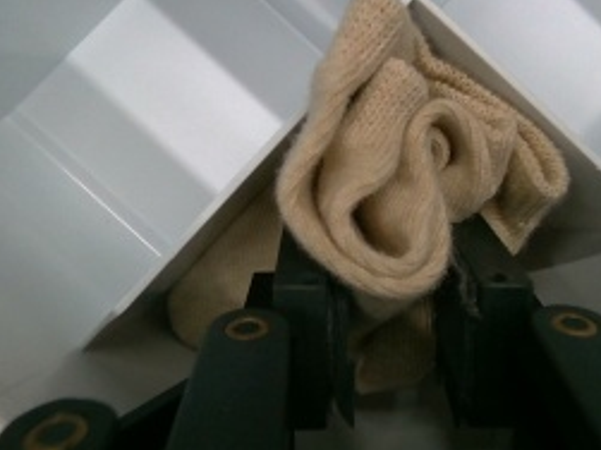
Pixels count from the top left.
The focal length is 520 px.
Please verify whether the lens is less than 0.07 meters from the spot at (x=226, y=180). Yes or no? no
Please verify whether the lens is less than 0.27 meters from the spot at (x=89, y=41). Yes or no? yes
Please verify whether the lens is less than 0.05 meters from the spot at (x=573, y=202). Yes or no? no
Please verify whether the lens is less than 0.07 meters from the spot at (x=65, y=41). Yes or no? no
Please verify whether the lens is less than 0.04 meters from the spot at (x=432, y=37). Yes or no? no
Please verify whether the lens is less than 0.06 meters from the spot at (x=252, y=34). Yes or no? no
